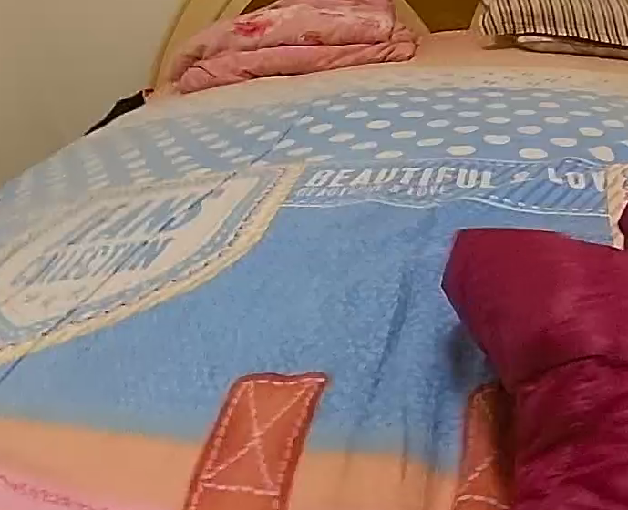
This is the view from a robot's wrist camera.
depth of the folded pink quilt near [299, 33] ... 120 cm
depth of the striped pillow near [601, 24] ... 110 cm
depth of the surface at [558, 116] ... 65 cm
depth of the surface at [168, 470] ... 23 cm
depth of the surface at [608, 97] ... 74 cm
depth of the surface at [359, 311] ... 31 cm
